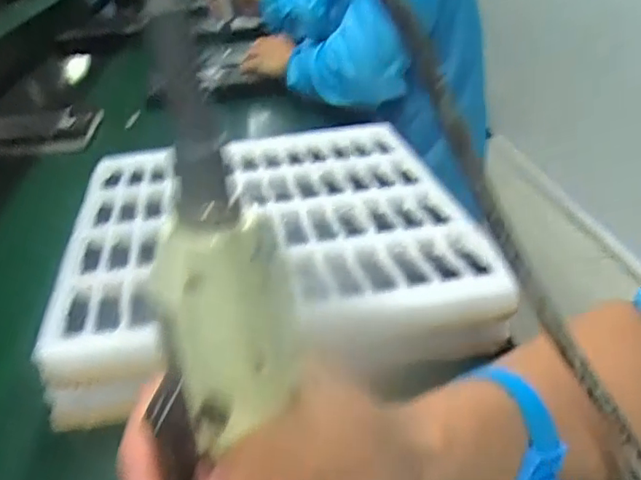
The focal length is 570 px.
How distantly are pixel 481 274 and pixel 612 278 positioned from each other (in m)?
1.725

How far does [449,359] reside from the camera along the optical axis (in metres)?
0.433

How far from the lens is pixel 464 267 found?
42.9 cm

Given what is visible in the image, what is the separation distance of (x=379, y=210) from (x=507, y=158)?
1154 millimetres

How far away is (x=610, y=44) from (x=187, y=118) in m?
1.040

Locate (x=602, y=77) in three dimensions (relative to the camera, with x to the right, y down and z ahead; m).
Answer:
(0.701, -0.405, 1.460)

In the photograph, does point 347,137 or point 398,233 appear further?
point 347,137

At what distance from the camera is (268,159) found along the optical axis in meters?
0.607

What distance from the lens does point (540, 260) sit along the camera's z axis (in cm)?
185.3

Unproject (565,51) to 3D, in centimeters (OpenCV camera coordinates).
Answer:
(55.7, -43.1, 133.2)

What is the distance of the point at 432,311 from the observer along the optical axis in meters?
0.408

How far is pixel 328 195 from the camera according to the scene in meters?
0.528

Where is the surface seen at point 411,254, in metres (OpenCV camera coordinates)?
(0.070, 0.011, 0.442)

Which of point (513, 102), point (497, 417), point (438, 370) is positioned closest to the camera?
point (497, 417)

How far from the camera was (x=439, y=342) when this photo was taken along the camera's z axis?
42.3 cm

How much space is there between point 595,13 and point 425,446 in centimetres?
129.6

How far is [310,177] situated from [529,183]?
124.0 centimetres

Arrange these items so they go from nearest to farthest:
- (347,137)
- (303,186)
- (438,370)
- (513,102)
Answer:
(438,370) → (303,186) → (347,137) → (513,102)

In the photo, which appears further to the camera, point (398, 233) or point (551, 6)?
point (551, 6)

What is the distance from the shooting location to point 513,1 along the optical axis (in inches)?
43.02

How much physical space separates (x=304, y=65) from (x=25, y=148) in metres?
0.428

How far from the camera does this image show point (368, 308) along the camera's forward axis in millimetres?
404

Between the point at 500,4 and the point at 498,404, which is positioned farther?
the point at 500,4
